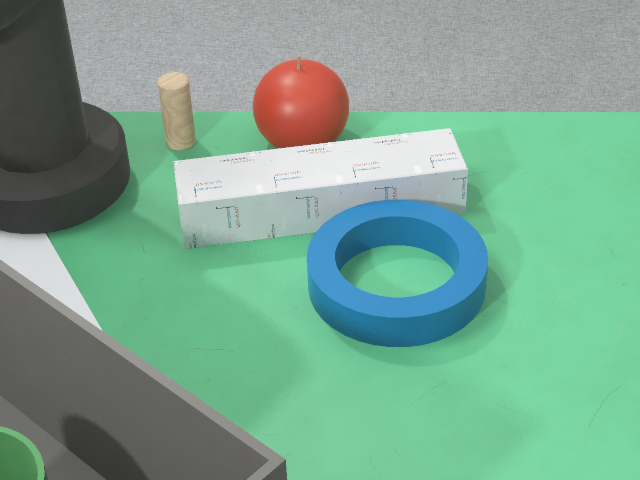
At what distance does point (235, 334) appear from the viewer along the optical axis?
73.2cm

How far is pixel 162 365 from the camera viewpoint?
714mm

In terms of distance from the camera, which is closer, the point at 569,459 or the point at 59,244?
the point at 569,459

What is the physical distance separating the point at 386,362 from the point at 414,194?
134 millimetres

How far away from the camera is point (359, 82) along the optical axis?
226.5 centimetres

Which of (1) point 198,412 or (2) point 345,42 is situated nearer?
(1) point 198,412

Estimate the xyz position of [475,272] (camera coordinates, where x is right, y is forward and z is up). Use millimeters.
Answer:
(93, 731, -19)

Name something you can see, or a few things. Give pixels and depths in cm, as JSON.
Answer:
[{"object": "cylinder", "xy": [177, 110], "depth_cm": 85.5}, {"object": "box", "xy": [313, 185], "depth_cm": 77.9}]

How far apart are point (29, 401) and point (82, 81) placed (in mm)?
1703

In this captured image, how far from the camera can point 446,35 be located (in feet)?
7.823

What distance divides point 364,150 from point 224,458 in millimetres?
324

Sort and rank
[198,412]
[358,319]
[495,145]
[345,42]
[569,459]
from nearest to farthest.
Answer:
[198,412] < [569,459] < [358,319] < [495,145] < [345,42]

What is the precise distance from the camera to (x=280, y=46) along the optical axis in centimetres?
237.3

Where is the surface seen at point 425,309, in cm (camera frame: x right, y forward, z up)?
(6.1, 70.8, -4.0)

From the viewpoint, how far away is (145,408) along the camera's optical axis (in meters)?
0.562

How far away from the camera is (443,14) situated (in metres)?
2.447

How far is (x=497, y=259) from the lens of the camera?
77.6 centimetres

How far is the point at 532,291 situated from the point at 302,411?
16.9cm
